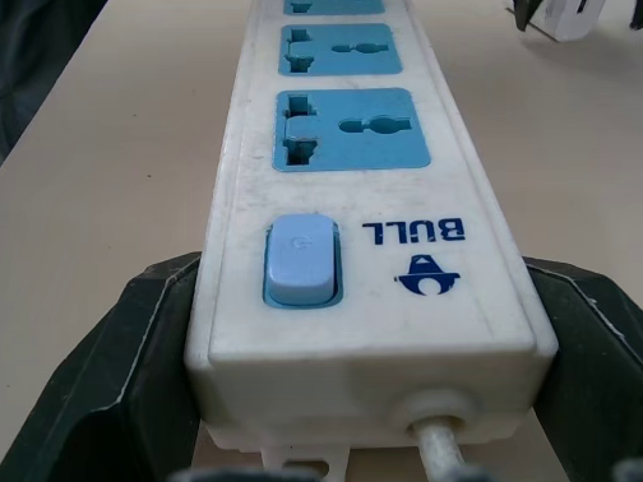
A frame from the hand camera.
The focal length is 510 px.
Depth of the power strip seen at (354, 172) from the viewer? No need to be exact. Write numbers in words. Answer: Four inches.
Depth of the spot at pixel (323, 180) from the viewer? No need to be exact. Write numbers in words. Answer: Four inches.
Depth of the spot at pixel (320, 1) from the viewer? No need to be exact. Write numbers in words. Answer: Six inches.
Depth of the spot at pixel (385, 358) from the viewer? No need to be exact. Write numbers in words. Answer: Three inches.
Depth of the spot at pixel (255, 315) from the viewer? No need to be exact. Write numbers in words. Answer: Three inches.
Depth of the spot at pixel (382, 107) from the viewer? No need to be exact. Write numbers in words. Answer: Four inches.
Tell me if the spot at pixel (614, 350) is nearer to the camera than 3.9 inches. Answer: Yes.
